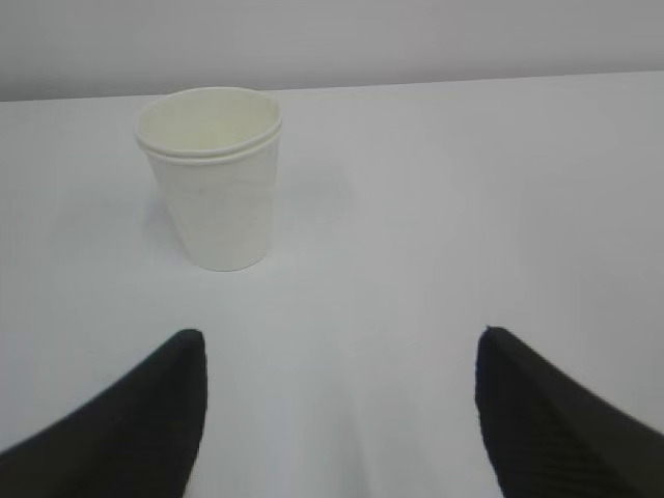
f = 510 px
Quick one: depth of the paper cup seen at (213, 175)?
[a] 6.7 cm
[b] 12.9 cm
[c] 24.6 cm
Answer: [c]
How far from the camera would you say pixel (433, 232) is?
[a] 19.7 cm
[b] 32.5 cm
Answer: [b]
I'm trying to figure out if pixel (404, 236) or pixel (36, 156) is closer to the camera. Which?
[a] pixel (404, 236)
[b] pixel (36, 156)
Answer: [a]
